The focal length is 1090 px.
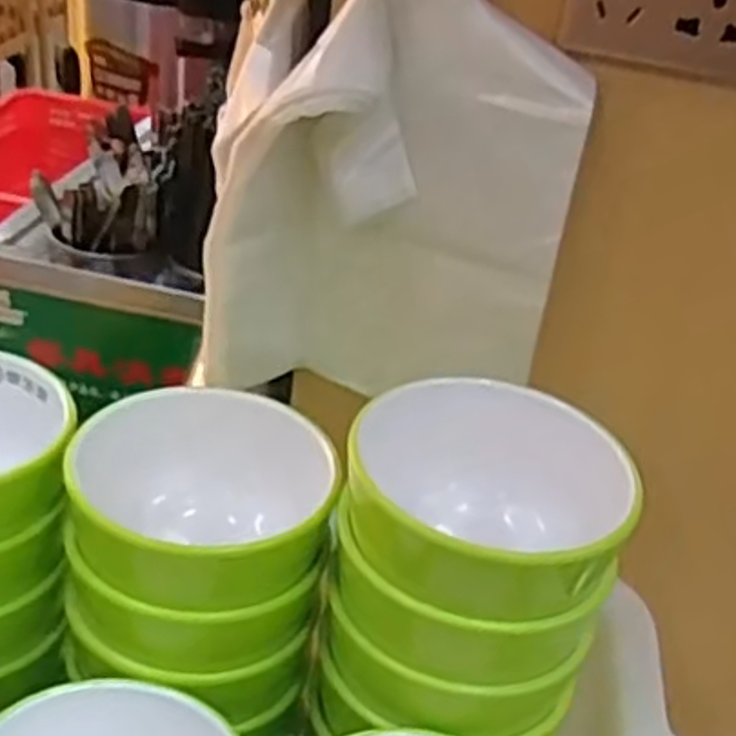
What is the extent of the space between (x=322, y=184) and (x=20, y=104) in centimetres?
107.7

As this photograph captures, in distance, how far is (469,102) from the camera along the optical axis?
48.6 centimetres

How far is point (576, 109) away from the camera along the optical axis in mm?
471

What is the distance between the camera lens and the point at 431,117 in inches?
19.44

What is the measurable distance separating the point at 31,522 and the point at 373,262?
0.651 ft

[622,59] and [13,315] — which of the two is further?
[13,315]

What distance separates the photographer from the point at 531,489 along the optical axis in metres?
0.439

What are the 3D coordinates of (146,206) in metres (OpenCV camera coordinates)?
(-0.180, -0.131, 0.884)

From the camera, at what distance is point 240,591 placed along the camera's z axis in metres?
0.427

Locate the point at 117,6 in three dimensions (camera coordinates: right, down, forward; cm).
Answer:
(-35.6, -51.2, 155.7)

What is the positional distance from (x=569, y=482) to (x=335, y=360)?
0.547ft

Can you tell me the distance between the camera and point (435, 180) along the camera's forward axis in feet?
1.645

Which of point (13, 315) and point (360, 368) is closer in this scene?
point (360, 368)

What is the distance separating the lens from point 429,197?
0.504 meters

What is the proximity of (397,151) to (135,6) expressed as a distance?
1.174 meters

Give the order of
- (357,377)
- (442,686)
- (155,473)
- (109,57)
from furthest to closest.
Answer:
(109,57)
(357,377)
(155,473)
(442,686)

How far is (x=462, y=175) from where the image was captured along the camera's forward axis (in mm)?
497

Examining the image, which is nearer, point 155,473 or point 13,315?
point 155,473

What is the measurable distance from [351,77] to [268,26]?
6.9 cm

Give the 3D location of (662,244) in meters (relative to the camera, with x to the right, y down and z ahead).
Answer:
(0.141, -0.059, 0.529)

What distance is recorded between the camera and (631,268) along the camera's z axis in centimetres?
53.6

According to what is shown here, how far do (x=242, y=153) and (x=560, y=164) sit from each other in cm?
13.8

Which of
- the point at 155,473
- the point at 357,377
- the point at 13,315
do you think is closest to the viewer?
the point at 155,473
